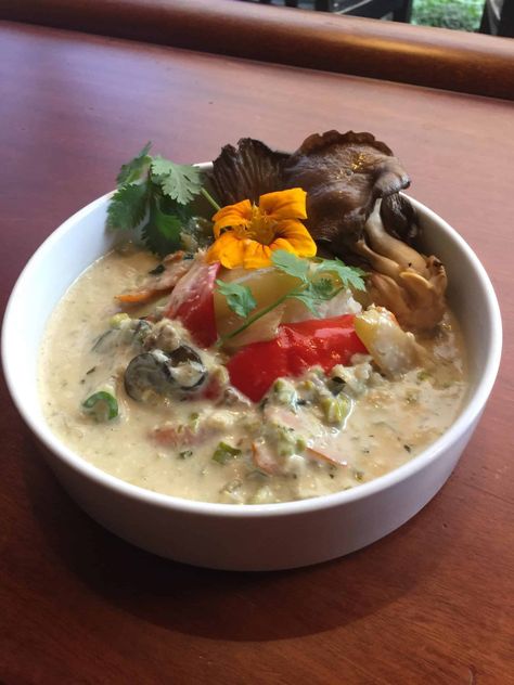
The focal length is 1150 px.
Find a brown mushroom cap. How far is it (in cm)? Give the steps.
Pixel: (343, 181)
Opposite edges: (307, 227), (381, 142)
Apparent size = sqrt((381 - 307)^2 + (227 - 142)^2) = 113 px
Physical size: about 4.3 cm
Depth = focal length * physical size / apparent size = 1150 * 4.3 / 113 = 43.8 cm
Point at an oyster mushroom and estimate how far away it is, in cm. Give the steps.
Pixel: (349, 214)
Opposite edges: (241, 140), (442, 292)
Apparent size = sqrt((442 - 241)^2 + (292 - 140)^2) = 252 px
Physical size: about 9.5 cm
Depth = focal length * physical size / apparent size = 1150 * 9.5 / 252 = 43.4 cm
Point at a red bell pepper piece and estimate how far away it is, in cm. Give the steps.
Pixel: (294, 353)
Opposite edges: (230, 377), (354, 331)
Apparent size = sqrt((354 - 230)^2 + (377 - 331)^2) = 132 px
Physical size: about 4.5 cm
Depth = focal length * physical size / apparent size = 1150 * 4.5 / 132 = 39.2 cm
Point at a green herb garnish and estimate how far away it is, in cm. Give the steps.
Pixel: (156, 199)
Opposite edges: (141, 236), (171, 162)
Apparent size = sqrt((171 - 141)^2 + (236 - 162)^2) = 80 px
Physical size: about 3.2 cm
Depth = focal length * physical size / apparent size = 1150 * 3.2 / 80 = 46.0 cm
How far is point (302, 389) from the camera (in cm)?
38.4
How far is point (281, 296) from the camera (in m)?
0.399
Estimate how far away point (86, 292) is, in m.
0.444
